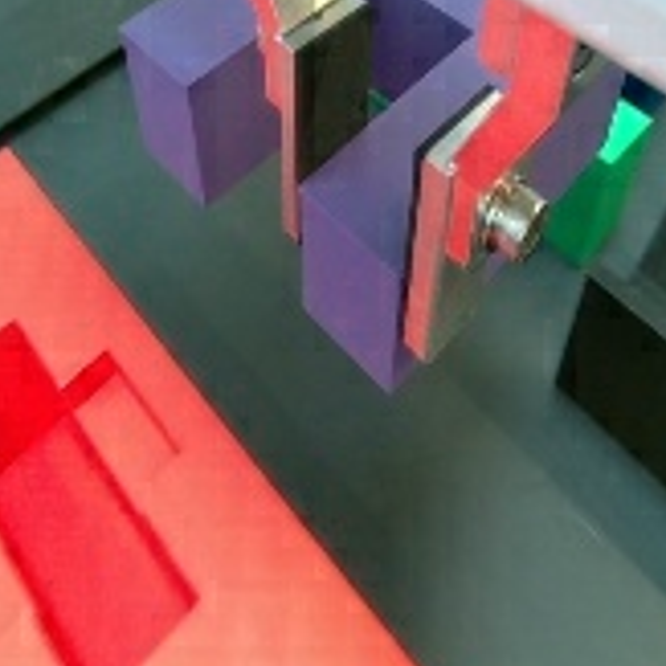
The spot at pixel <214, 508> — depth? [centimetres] around 17.8 centimetres
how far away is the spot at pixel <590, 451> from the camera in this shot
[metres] around 0.243 metres
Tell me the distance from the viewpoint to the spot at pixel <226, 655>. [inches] around 6.2 inches
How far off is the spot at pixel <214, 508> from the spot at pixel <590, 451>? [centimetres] around 14.7 centimetres
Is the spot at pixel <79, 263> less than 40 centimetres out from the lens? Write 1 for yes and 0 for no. 1
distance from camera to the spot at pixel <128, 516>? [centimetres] around 22.7 centimetres
